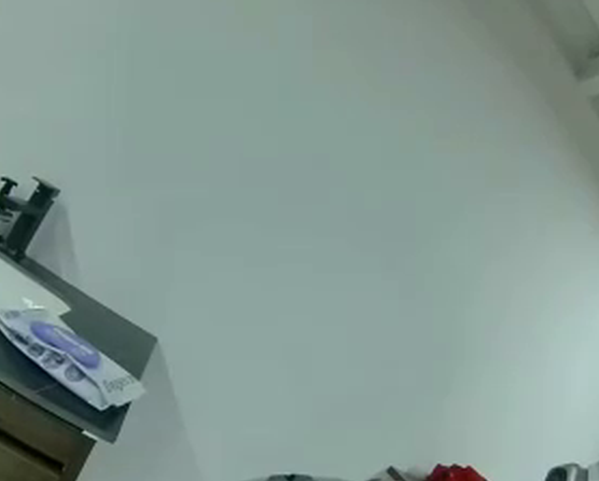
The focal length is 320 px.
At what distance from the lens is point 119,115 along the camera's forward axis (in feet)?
2.403

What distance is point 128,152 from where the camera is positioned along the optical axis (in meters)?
0.735

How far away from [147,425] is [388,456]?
77.9 centimetres

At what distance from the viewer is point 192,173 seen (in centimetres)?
77.8

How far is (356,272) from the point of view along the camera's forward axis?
0.888 meters

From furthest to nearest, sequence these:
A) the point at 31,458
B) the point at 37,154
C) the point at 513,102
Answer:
the point at 513,102, the point at 37,154, the point at 31,458

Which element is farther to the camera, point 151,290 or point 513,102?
point 513,102

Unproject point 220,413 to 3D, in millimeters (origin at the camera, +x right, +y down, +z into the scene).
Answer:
(-209, 449, 756)

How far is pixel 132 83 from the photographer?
74.6 cm

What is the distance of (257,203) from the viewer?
819 millimetres

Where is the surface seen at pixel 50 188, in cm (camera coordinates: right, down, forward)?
(-54.4, -14.1, 62.7)

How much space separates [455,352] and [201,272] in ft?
2.786

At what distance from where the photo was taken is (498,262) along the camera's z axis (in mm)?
1055

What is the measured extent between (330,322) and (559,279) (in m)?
1.051

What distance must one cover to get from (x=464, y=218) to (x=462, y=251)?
103 millimetres

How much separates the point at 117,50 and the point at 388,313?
1.014 m

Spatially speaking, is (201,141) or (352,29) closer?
(201,141)

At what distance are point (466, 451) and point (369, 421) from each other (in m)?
0.521

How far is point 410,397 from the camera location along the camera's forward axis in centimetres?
93.4

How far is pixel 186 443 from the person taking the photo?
0.719m

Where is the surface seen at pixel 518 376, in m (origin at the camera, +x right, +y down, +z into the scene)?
(0.891, 0.498, 1.093)

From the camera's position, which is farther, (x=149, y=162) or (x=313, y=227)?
(x=313, y=227)

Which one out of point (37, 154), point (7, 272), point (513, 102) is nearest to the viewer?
point (7, 272)
